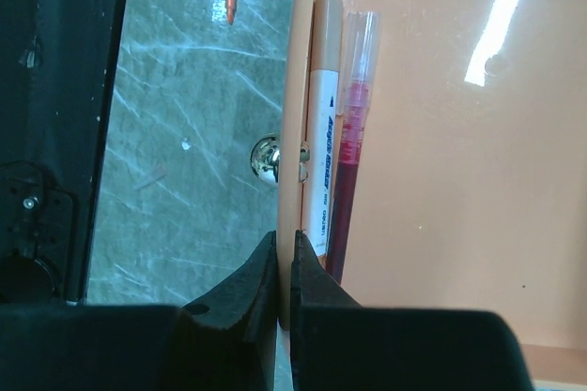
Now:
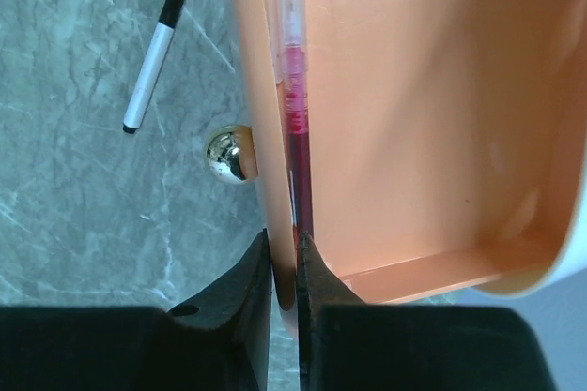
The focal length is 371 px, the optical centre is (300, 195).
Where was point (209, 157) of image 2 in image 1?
moved
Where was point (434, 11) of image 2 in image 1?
out of view
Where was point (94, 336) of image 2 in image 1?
on the gripper
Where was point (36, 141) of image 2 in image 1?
hidden
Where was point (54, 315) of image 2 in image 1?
on the gripper
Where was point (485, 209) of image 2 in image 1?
out of view
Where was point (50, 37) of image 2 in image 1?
[269, 215]
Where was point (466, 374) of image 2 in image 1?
on the gripper
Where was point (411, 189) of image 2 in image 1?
out of view
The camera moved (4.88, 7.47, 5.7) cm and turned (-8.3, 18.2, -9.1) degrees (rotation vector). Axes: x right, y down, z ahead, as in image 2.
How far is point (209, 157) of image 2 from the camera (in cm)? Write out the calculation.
In image 1: it moved, so can't triangulate
Depth ≈ 14.8 cm
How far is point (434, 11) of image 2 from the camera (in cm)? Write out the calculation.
In image 1: out of view, so can't triangulate
Depth ≈ 17.6 cm
